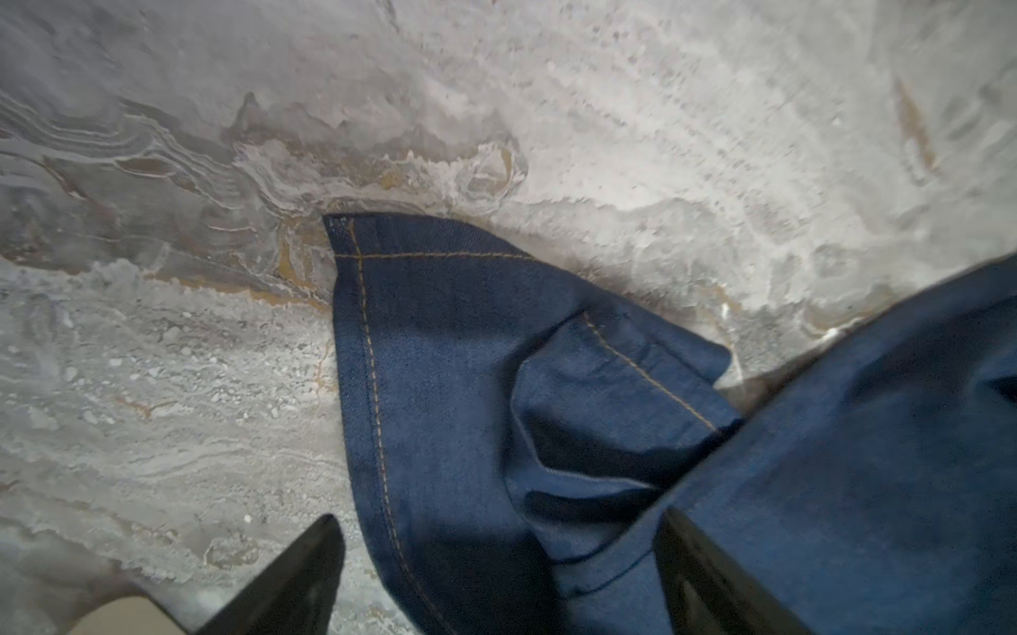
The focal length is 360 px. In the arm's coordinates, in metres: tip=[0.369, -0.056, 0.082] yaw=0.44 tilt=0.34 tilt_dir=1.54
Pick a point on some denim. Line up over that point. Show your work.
Denim: at (538, 419)
Spot straight below the gripper: (477, 424)
Offset right in the image ≈ 0.025 m
Offset up in the image ≈ 0.004 m
Image right, in the arm's axes = (cos(yaw), sin(yaw)) = (cos(0.44), sin(0.44)) = (0.905, 0.426)
Image up, in the arm's axes = (-sin(yaw), cos(yaw)) = (-0.426, 0.905)
Move = offset right * image right + offset up * image up = 0.025 * (0.905, 0.426) + 0.004 * (-0.426, 0.905) = (0.021, 0.014) m
Goal = tip + move = (0.369, -0.056) + (0.021, 0.014) = (0.390, -0.042) m
Length of the move = sqrt(0.021^2 + 0.014^2) = 0.025 m
Lined up before the move (within 0.02 m)? 0.025 >= 0.02, so no
